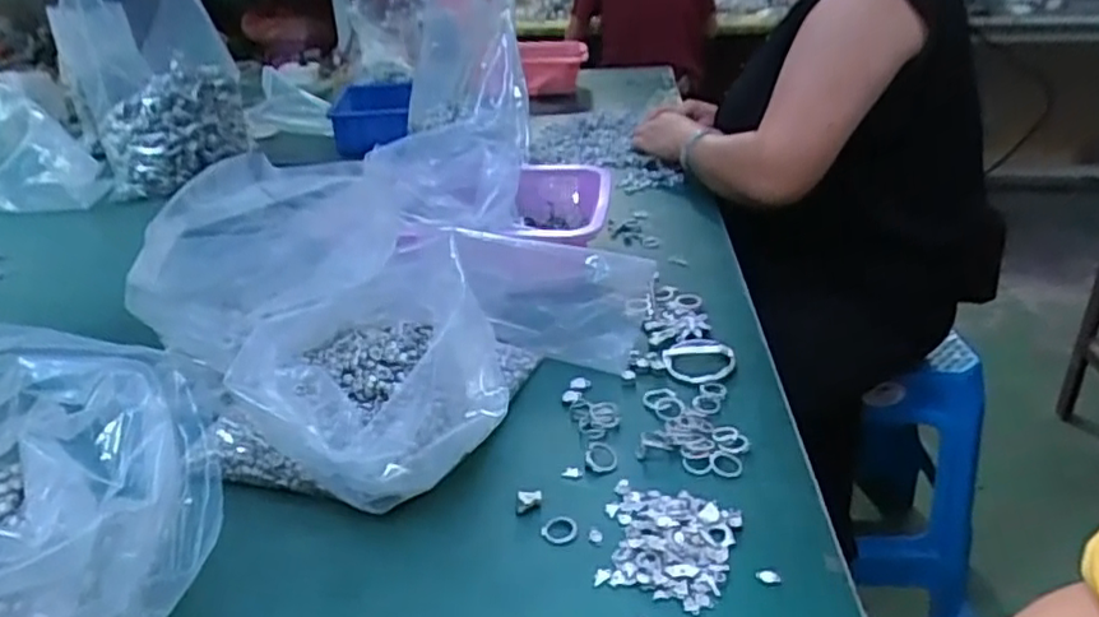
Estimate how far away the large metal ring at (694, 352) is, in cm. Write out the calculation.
Edge pixels: (662, 365), (736, 357)
True span ≈ 6.2 cm
Apparent span = sqrt((736 - 662)^2 + (365 - 357)^2) = 74 px
Focal length ≈ 750 px
Depth = focal length * true span / apparent span = 750 * 6.2 / 74 = 62.8 cm
